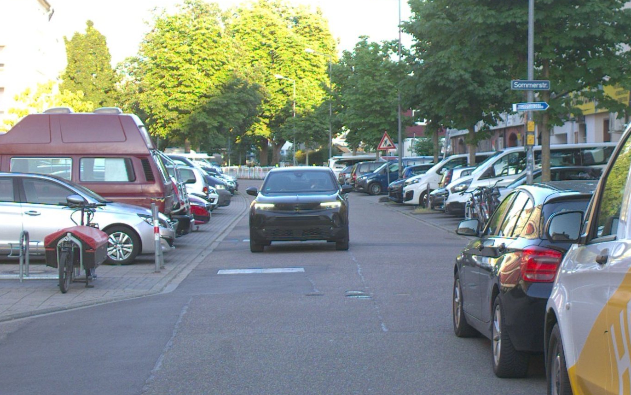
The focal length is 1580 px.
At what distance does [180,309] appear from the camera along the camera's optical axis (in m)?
17.6

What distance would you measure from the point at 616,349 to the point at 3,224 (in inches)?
733

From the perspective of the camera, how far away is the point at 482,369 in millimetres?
12304

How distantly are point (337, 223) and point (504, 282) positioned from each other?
17.0 metres

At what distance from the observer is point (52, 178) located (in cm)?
2513

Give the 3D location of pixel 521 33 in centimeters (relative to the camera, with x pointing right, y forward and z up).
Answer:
(465, 3551, 366)

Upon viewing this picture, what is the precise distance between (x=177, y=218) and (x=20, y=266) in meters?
2.63

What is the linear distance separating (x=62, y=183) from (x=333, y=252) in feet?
18.3

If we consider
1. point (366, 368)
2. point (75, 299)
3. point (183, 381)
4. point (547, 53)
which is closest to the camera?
point (183, 381)

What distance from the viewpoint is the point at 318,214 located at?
27.8 m

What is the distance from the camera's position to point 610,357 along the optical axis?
746 centimetres

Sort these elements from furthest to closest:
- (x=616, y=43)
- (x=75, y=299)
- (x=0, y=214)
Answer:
(x=616, y=43), (x=0, y=214), (x=75, y=299)

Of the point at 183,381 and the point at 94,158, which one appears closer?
the point at 183,381

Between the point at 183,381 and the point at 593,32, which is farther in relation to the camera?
the point at 593,32

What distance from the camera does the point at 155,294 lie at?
19563mm

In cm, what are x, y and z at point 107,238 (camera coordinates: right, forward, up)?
(-268, 2031, -52)

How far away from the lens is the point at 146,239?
2507 centimetres

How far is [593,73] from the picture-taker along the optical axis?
35.8 metres

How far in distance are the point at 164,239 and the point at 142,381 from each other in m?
11.0

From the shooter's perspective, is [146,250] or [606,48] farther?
[606,48]

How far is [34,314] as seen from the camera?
17584 millimetres

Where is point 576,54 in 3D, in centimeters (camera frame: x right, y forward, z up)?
(610, 3681, 332)

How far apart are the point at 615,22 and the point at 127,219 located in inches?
570
